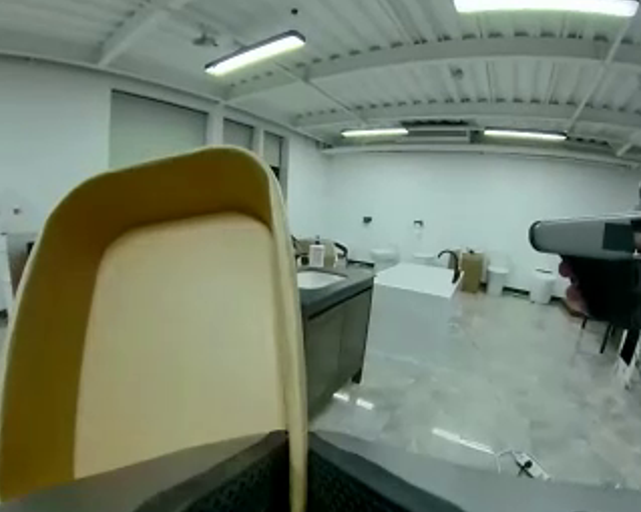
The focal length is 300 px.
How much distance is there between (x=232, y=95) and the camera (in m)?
4.081

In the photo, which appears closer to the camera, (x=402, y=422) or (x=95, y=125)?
(x=402, y=422)

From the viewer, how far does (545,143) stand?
4516mm

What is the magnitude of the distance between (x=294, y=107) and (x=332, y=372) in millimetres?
4609

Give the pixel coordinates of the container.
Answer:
[157, 346]

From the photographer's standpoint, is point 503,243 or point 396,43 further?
point 503,243

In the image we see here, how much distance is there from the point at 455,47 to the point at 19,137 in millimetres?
4329

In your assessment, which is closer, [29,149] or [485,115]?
[29,149]

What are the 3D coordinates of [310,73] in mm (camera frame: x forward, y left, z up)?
(3425, 85, 2219)

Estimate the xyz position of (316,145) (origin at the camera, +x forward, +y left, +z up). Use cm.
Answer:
(589.7, 5.7, 219.5)

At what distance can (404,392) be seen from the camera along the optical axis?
1890 millimetres

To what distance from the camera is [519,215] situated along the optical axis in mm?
4857

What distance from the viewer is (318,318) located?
1.279 m

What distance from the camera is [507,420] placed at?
5.228 feet

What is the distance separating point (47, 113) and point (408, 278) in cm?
400.6

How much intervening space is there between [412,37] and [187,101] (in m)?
3.024

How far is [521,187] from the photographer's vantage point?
4.812 metres

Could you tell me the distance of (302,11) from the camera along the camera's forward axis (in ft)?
7.682
